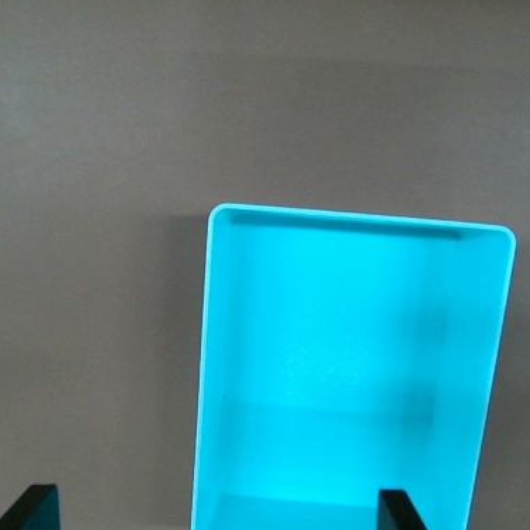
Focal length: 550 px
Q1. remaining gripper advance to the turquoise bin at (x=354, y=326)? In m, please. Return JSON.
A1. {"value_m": 0.373}

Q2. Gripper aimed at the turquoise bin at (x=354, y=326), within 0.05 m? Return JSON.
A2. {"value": false}

